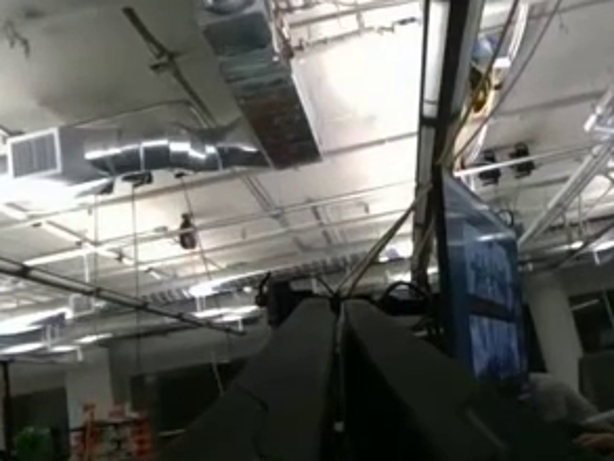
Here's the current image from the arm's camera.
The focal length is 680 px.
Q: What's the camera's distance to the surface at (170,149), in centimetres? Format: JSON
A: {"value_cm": 357.8}
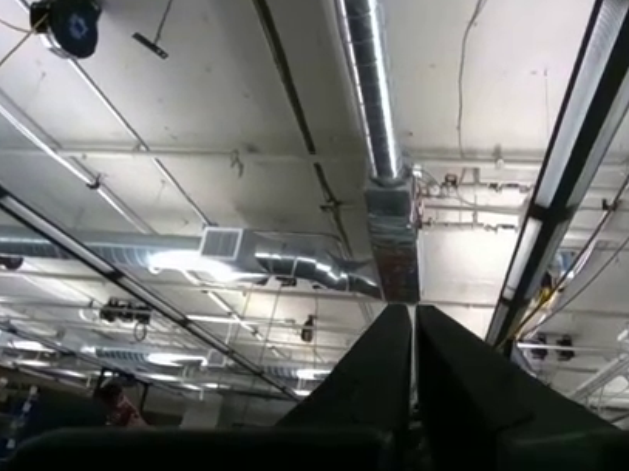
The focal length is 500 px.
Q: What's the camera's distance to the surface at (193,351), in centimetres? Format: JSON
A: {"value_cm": 524.6}
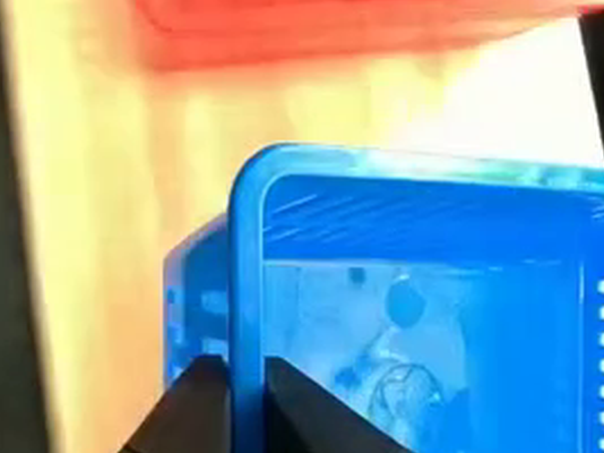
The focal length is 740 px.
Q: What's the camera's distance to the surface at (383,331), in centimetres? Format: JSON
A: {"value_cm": 16.9}
